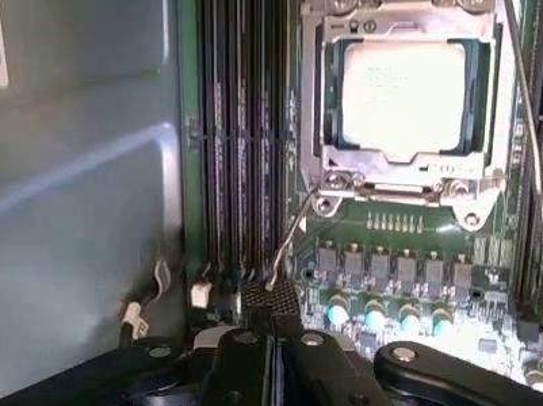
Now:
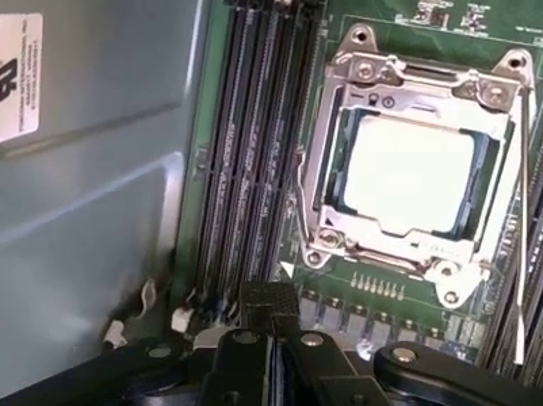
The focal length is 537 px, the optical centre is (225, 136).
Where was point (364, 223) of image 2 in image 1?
[369, 157]
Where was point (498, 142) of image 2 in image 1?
[489, 45]
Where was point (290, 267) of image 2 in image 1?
[302, 220]
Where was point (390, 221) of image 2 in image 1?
[394, 149]
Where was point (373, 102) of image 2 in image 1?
[354, 29]
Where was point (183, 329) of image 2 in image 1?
[204, 304]
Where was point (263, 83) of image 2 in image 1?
[241, 35]
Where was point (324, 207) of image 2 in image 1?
[325, 148]
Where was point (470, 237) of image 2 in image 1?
[479, 149]
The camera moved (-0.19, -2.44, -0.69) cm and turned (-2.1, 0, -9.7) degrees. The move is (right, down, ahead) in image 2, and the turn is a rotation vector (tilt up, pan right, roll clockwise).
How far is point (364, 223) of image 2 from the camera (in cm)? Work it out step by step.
Same point in image 1: (369, 157)
Lens distortion: small
Corrected for the turn = (369, 157) rotated by (2.1, 0, 9.7) degrees = (365, 161)
Disparity in y = 161 − 223 = -62 px
Pixels from centre = 161 − 136 = 25 px
Depth = (focal length × move down − pixels from centre × move ahead) ÷ disparity = (537 × (-2.44) − 25 × (-0.69)) ÷ (-62) = (-1310.28 − (-17.25)) ÷ (-62) = -1293.03 ÷ (-62) = 20.9 cm
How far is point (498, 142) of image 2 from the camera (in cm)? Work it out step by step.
Same point in image 1: (489, 45)
Lens distortion: small
Corrected for the turn = (489, 45) rotated by (2.1, 0, 9.7) degrees = (504, 71)
Disparity in y = 71 − 142 = -71 px
Pixels from centre = 71 − 136 = -65 px
Depth = (focal length × move down − pixels from centre × move ahead) ÷ disparity = (537 × (-2.44) − (-65) × (-0.69)) ÷ (-71) = (-1310.28 − 44.85) ÷ (-71) = -1355.13 ÷ (-71) = 19.1 cm
